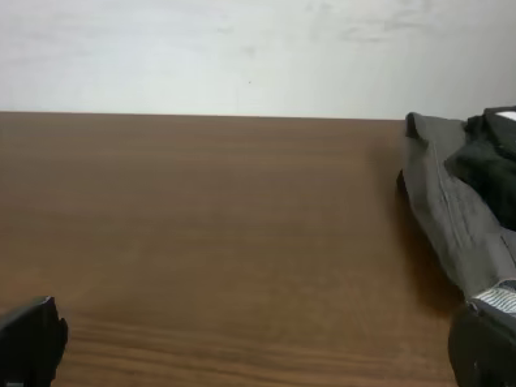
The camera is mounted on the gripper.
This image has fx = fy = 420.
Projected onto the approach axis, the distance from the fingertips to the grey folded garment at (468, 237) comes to 6.9 inches.
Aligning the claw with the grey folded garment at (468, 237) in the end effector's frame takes 5.8 inches right and 3.8 inches down.
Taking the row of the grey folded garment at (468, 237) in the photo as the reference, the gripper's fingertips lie below it.
